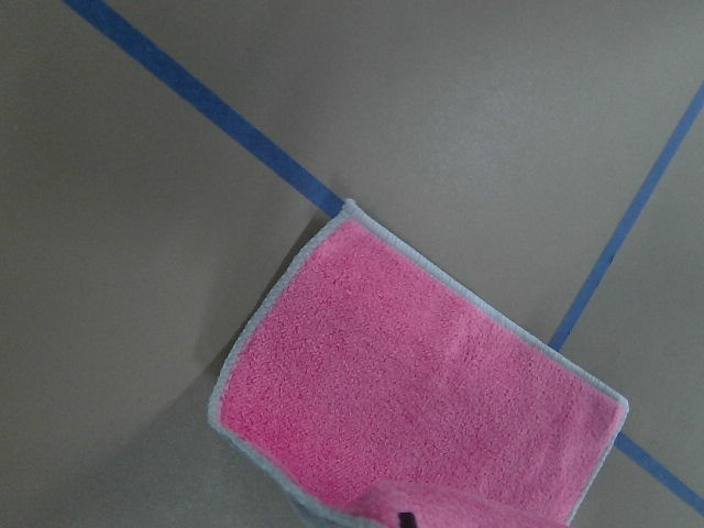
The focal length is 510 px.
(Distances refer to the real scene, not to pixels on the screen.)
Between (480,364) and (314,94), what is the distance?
0.169 meters

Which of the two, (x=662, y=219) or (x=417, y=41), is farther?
(x=662, y=219)

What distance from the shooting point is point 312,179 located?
242mm

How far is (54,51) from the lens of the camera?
0.200 metres

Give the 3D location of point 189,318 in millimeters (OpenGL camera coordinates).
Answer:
(-73, -24, -229)

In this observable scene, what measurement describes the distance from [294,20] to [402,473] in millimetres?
231

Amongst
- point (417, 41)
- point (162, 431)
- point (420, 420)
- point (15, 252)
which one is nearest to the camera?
point (15, 252)

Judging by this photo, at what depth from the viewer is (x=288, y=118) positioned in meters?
0.235

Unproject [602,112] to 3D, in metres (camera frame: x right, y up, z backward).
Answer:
(0.147, 0.090, -0.299)

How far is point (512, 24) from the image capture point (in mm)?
272

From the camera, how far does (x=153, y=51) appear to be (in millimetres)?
212

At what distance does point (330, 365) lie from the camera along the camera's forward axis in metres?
0.254

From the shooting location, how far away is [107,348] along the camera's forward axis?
21.9cm

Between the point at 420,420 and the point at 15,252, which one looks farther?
the point at 420,420

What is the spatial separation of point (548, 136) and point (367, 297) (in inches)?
5.48

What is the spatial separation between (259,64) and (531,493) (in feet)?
0.926

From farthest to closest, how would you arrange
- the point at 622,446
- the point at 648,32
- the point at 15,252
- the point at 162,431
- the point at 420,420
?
the point at 622,446
the point at 648,32
the point at 420,420
the point at 162,431
the point at 15,252

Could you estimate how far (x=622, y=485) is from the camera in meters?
0.341

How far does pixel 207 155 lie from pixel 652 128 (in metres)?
0.268

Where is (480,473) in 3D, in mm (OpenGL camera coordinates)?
(73, -118, -290)

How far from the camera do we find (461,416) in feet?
0.928

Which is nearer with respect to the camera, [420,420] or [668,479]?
[420,420]

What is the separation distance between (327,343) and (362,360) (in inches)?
0.83
